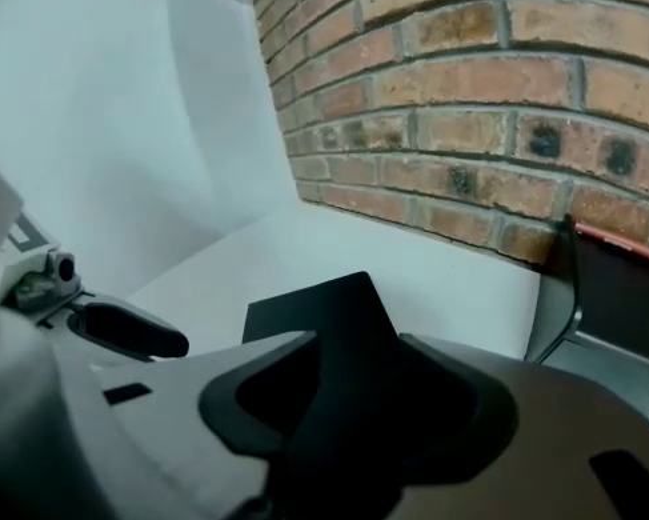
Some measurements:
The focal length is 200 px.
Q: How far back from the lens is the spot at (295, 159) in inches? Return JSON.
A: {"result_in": 17.9}
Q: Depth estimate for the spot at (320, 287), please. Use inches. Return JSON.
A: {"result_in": 9.0}
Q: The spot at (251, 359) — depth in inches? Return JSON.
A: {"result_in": 3.0}
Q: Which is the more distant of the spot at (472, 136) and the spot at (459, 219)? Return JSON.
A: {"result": "spot at (459, 219)"}
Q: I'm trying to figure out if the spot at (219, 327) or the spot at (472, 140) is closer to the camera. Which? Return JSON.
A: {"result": "spot at (472, 140)"}
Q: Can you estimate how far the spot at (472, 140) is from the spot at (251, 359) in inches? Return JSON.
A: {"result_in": 10.3}
